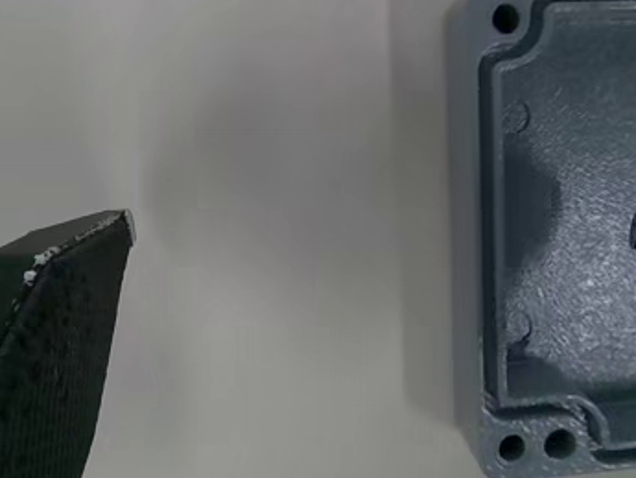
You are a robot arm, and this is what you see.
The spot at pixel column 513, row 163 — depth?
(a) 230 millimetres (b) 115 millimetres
b
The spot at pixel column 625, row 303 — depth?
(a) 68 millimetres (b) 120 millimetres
b
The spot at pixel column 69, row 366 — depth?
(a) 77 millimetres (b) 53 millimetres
a
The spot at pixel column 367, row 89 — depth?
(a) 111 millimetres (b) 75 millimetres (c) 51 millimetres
a
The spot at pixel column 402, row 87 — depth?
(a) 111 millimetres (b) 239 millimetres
a
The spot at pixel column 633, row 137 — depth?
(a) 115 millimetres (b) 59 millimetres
a
